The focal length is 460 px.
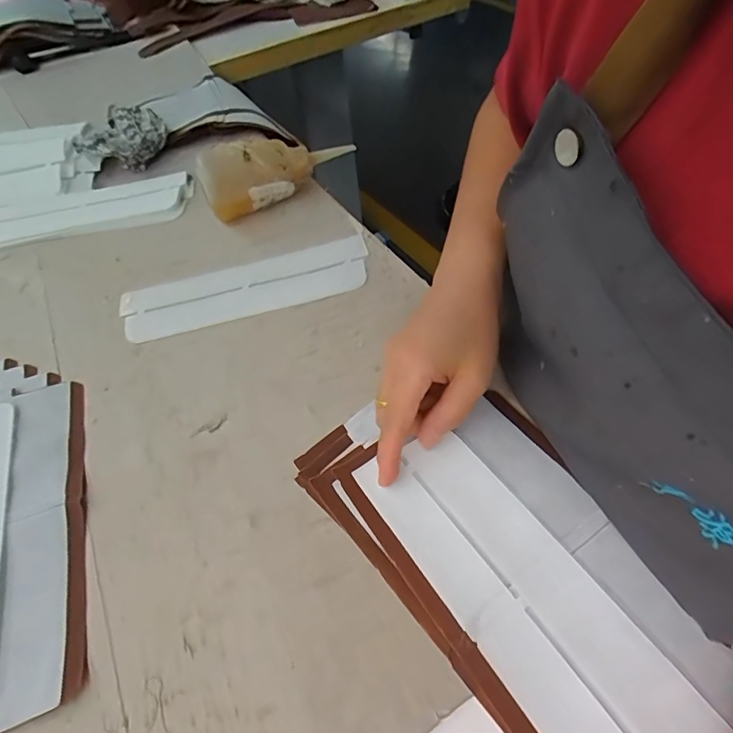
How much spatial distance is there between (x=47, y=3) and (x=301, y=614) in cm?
110.8

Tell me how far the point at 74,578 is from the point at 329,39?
87.2 centimetres

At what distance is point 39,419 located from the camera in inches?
13.72

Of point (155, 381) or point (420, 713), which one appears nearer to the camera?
point (420, 713)

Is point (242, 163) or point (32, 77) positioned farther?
point (32, 77)

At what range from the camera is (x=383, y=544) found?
0.885 ft

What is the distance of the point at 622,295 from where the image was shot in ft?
0.59

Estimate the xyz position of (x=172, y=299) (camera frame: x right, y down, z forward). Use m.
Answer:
(-0.177, -0.061, 0.422)

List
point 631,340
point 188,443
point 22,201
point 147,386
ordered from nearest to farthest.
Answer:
point 631,340, point 188,443, point 147,386, point 22,201

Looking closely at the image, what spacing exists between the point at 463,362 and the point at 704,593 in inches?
5.99

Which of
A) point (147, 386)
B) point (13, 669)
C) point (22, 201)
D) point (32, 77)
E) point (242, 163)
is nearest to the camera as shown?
point (13, 669)

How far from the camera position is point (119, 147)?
1.786ft

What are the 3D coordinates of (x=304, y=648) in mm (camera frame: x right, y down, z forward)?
(-33, 149, 245)

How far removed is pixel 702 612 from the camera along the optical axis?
0.20 m

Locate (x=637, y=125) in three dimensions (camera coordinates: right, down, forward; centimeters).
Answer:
(10.5, -9.3, 17.9)

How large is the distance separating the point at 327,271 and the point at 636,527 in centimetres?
30.9

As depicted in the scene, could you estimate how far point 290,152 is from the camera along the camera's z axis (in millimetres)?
468

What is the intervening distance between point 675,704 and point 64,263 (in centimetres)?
57.5

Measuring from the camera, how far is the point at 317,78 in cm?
115.2

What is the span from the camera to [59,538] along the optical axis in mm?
292

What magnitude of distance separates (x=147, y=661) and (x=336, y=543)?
4.58 inches

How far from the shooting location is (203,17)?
82.3 cm
